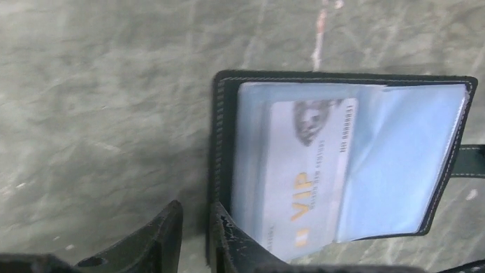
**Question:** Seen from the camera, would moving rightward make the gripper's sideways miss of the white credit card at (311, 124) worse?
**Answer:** no

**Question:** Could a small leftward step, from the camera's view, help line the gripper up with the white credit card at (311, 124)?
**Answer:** no

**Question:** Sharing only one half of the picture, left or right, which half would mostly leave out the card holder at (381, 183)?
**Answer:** left

